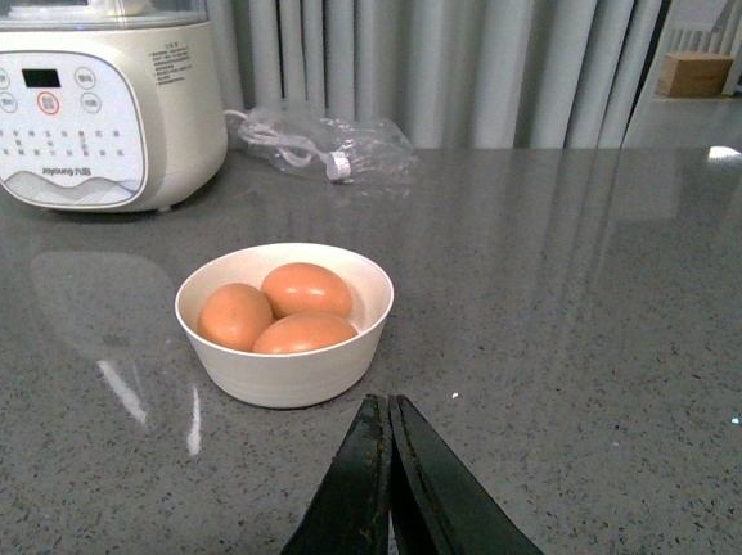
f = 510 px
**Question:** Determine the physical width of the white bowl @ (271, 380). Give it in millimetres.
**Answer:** roughly 105mm

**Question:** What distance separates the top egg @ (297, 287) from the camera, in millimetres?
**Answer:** The depth is 299mm.

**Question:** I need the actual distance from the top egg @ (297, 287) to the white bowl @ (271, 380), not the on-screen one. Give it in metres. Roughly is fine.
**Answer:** I'd say 0.07m.

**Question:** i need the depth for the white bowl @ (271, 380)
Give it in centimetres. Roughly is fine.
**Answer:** Approximately 24cm.

